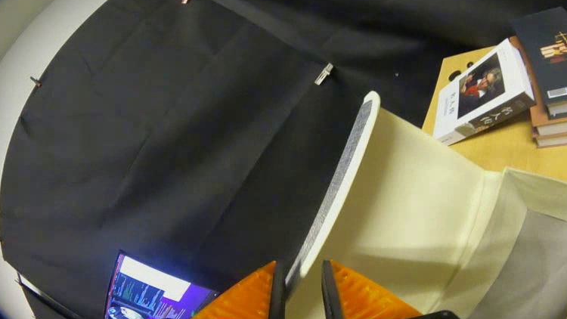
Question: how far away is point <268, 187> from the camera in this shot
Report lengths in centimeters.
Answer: 93 cm

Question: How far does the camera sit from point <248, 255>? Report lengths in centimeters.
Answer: 89 cm

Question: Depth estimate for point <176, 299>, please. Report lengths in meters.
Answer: 0.60 m

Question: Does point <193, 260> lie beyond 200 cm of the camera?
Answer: nope

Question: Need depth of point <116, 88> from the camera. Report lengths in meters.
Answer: 0.84 m

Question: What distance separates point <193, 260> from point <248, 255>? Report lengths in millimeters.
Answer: 224 mm

